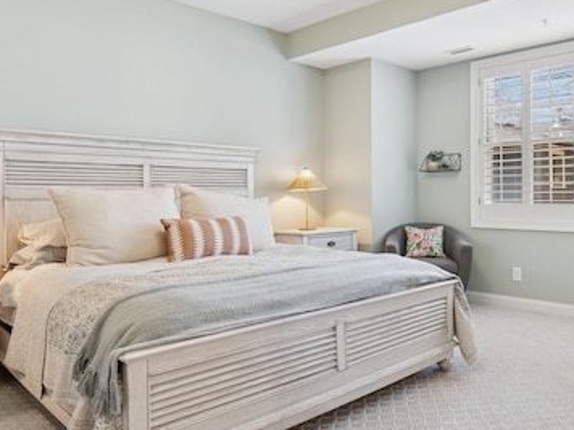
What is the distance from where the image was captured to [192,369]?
1.99 meters

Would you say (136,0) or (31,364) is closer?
(31,364)

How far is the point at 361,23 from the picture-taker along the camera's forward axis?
4.22 m

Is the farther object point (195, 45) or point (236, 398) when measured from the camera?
point (195, 45)

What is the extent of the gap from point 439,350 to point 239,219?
1504mm

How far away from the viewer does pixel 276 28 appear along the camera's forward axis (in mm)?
4879

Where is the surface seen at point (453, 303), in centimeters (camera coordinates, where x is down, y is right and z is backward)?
(54, 103, -308)

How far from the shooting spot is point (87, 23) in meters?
3.84

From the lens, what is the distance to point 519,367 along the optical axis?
306cm

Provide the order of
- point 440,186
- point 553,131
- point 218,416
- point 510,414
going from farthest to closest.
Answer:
point 440,186 > point 553,131 > point 510,414 > point 218,416

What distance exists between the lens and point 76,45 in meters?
3.79

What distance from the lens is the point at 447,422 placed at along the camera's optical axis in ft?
7.87

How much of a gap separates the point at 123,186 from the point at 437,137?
3080mm

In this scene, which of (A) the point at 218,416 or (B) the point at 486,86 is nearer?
(A) the point at 218,416

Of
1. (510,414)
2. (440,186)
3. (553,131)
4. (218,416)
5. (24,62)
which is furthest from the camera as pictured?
(440,186)

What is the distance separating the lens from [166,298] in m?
2.08

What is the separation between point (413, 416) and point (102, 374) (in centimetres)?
146

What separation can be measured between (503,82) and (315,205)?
7.22ft

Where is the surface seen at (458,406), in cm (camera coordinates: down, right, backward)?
(97, 88, -256)

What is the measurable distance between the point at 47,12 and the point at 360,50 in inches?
98.7

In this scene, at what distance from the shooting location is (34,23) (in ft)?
11.9

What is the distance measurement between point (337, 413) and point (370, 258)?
2.95 ft

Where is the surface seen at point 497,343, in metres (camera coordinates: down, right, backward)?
(0.92, 1.51, -3.56)
